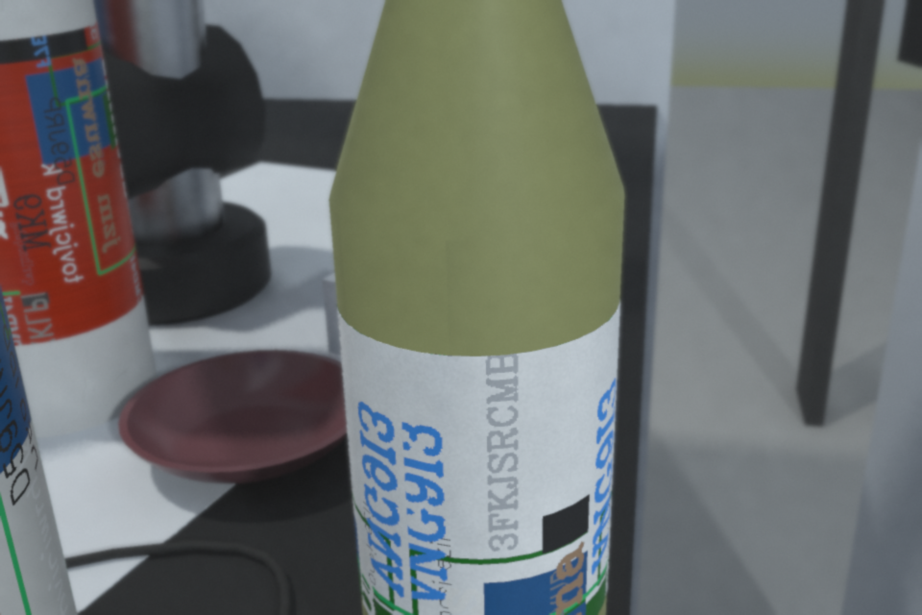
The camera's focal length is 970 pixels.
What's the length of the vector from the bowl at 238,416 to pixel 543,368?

About 22.6 cm.

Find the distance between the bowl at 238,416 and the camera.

The depth is 38.3 cm.

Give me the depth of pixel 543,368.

Close to 18.5 cm.

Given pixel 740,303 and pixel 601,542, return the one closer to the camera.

Pixel 601,542 sits closer.

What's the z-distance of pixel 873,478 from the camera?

That's 99.2 cm.

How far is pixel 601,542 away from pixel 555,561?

Roughly 1.7 cm.

